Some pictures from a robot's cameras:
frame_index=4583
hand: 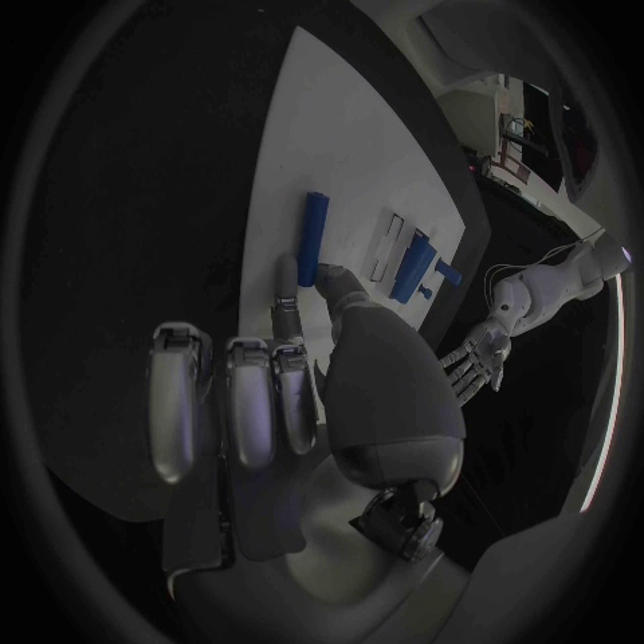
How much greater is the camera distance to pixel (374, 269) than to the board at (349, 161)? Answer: Approximately 5.7 cm
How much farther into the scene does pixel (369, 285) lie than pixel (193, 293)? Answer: Approximately 8.5 cm
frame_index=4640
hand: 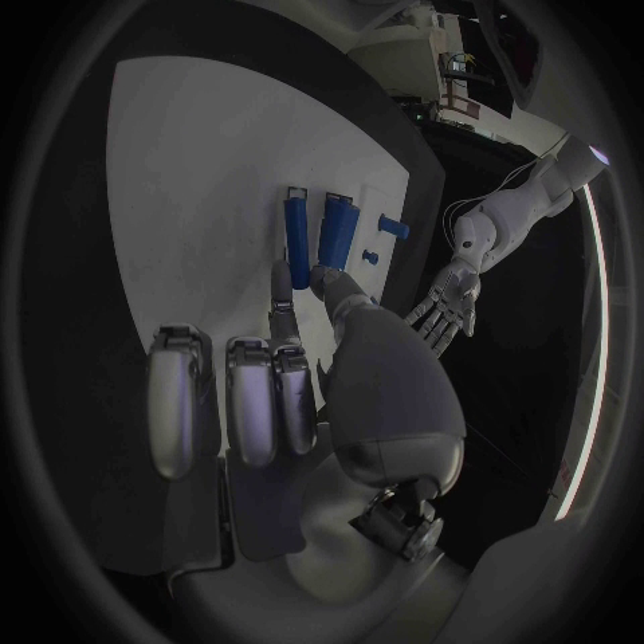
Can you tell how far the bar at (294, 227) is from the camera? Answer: Approximately 11.9 cm
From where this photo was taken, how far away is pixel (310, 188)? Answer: Approximately 14.4 cm
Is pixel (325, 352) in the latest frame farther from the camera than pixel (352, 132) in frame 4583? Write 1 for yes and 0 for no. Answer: 1
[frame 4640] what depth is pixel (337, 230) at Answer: Approximately 14.4 cm
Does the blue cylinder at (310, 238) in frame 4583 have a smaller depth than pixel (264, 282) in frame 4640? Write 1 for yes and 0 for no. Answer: 1
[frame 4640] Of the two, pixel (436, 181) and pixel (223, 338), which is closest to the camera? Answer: Pixel (223, 338)
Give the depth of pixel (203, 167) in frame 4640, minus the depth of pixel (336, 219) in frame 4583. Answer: -4.6 cm
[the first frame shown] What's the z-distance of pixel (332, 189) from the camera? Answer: Approximately 11.3 cm
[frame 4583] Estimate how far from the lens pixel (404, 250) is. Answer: Approximately 16.6 cm
